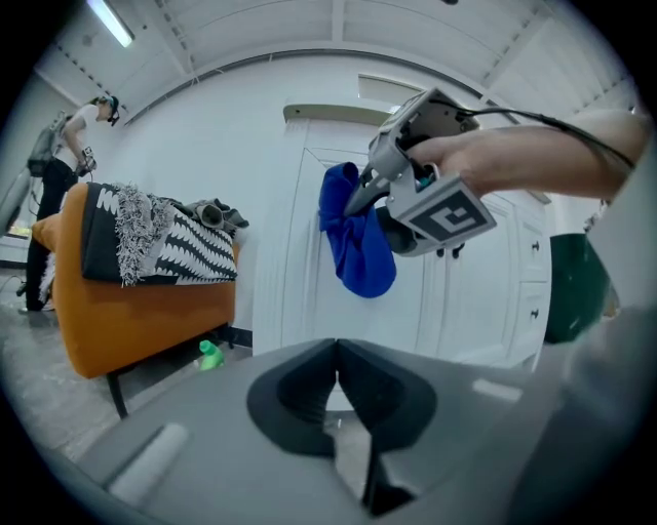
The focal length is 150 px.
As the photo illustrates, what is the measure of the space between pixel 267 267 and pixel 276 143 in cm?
95.7

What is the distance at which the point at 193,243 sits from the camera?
349 mm

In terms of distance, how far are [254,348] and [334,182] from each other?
0.289 m

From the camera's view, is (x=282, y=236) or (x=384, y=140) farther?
(x=282, y=236)

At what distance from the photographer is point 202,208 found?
395 mm

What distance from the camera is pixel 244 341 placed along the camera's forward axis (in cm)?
66.4

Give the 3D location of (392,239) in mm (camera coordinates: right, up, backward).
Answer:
(68, 26, -163)

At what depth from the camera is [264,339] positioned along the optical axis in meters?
0.230

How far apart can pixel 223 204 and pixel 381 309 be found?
637 mm

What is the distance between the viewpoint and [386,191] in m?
0.157

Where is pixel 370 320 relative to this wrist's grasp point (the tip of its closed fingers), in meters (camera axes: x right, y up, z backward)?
(0.056, -0.041, -0.132)

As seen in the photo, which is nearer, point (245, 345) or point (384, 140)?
point (384, 140)

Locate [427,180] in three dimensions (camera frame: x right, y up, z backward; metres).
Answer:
(0.075, 0.064, -0.101)

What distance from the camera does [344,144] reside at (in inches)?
10.21

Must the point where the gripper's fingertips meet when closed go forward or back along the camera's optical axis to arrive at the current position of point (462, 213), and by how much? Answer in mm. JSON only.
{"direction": "back", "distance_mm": 21}

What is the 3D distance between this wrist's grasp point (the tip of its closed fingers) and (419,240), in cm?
11.1

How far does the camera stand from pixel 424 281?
24.9 cm

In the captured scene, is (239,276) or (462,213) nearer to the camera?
(462,213)

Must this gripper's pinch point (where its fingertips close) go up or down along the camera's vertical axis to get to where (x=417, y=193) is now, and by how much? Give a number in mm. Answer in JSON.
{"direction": "up", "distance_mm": 103}

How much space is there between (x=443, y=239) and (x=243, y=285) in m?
0.786

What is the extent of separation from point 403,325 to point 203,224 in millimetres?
599

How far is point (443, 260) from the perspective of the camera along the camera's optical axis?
253 mm

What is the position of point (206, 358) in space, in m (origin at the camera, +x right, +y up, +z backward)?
(-0.301, -0.232, -0.280)

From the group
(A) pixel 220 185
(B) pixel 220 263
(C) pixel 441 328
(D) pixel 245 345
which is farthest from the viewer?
(A) pixel 220 185

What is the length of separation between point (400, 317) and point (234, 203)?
0.917 m

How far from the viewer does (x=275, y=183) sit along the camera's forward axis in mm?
248

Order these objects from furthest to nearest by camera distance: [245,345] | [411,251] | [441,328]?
[245,345]
[441,328]
[411,251]
